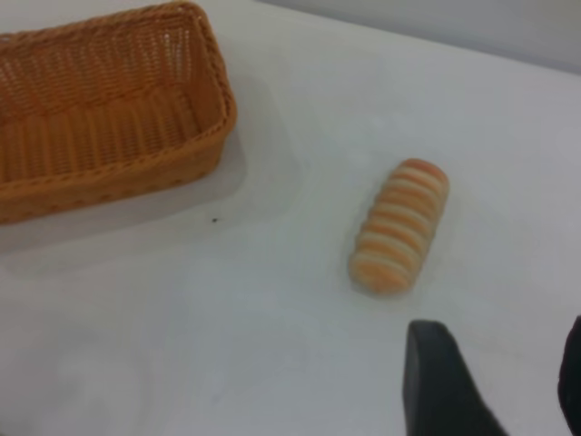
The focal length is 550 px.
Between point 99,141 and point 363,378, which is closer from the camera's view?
point 363,378

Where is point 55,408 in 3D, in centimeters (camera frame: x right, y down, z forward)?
(-18.8, 15.2, 45.7)

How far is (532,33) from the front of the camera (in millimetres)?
657

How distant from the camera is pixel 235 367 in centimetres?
47.3

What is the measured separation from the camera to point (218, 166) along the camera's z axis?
59.0 centimetres

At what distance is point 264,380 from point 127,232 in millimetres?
203

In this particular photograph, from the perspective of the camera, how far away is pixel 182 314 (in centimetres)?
50.0

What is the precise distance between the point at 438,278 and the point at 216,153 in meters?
0.243

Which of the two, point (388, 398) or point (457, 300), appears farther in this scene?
point (457, 300)

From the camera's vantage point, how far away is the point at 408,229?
499 mm

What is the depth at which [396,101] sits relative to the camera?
2.098ft

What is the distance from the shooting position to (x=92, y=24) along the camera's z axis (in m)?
0.565

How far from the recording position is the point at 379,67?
2.197ft

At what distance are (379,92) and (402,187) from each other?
0.170 meters

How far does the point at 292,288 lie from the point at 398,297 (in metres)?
0.097

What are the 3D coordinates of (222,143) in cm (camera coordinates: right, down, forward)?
(-6.0, -7.6, 52.9)

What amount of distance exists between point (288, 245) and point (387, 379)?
0.506ft

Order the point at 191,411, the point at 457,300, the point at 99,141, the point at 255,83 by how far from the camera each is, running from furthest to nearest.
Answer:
1. the point at 255,83
2. the point at 99,141
3. the point at 457,300
4. the point at 191,411

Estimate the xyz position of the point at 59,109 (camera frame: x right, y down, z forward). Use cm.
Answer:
(-24.6, -12.3, 60.6)

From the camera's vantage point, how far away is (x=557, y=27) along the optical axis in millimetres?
641

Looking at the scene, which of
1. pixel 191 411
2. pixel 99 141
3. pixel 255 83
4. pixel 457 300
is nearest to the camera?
pixel 191 411

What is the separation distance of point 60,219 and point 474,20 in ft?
1.724

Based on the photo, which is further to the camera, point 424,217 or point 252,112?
point 252,112
